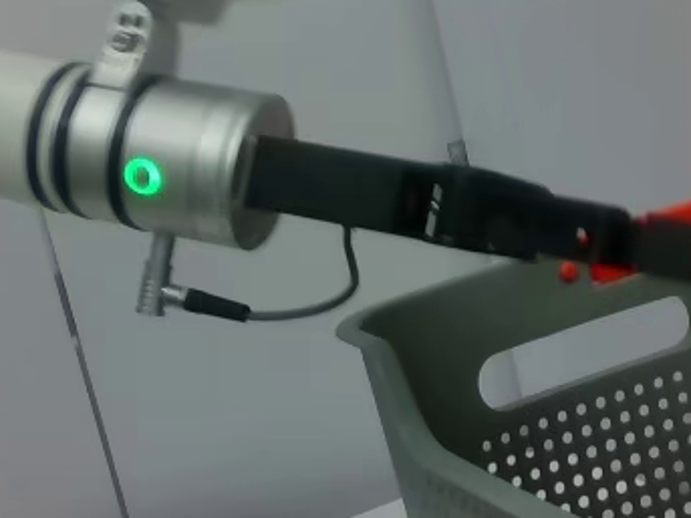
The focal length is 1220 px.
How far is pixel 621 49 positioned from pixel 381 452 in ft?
1.149

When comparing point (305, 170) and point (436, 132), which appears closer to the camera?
point (305, 170)

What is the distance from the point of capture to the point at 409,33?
2.833ft

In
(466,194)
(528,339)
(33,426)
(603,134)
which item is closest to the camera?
(466,194)

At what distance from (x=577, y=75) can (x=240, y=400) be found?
326 millimetres

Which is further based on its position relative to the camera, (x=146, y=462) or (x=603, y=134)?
(x=146, y=462)

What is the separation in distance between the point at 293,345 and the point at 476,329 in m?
0.341

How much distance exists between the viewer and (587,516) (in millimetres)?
567

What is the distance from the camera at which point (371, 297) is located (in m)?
0.882

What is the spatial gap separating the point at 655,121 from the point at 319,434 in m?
0.339

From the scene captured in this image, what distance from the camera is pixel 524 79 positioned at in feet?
2.594

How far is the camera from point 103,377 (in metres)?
0.843

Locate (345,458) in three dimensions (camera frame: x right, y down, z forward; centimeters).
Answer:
(0.0, 14.5, 89.4)

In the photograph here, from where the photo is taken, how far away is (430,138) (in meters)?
0.877

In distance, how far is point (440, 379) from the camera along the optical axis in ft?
1.770

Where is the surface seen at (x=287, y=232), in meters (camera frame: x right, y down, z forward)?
(-0.041, -0.019, 0.862)

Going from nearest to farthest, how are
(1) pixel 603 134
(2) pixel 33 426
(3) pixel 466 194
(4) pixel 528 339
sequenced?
(3) pixel 466 194
(4) pixel 528 339
(1) pixel 603 134
(2) pixel 33 426

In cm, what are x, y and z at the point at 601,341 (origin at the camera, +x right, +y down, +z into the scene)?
(17.3, 5.6, 84.1)

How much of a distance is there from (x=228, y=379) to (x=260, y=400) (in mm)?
28

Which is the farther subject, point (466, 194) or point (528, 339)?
point (528, 339)

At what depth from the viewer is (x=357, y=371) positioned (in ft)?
2.911

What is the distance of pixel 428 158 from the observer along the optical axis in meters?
0.878

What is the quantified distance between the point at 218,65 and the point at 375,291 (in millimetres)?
197
